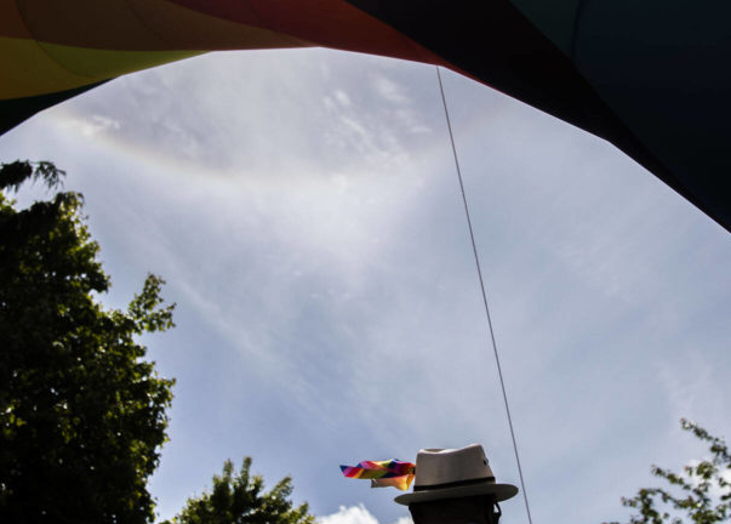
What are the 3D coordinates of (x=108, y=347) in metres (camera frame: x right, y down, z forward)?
(-4.57, 1.52, 12.91)

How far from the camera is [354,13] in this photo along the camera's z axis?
7.01ft

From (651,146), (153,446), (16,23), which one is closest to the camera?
(651,146)

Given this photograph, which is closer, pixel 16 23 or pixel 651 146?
pixel 651 146

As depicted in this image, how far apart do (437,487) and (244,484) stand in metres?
21.3

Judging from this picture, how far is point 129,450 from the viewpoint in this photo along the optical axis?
11609mm

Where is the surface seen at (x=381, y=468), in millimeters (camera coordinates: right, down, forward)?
(90, 971, 3206)

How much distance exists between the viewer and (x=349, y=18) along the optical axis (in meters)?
2.20

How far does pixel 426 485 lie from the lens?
191 cm

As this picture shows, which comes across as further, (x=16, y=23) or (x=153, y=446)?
(x=153, y=446)

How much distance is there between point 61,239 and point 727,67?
13169 mm

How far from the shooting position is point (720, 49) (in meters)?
1.17

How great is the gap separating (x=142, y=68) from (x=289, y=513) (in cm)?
2014

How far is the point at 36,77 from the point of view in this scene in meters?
3.45

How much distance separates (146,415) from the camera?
12944mm

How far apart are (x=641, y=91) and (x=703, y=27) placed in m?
0.17

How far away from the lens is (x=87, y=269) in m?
13.4

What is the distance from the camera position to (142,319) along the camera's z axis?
13.9m

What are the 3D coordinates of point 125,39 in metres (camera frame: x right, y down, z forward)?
(-1.07, -1.01, 3.15)

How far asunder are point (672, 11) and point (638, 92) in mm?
170

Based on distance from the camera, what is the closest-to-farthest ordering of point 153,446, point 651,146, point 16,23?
point 651,146
point 16,23
point 153,446

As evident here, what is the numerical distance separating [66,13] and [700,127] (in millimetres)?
2915
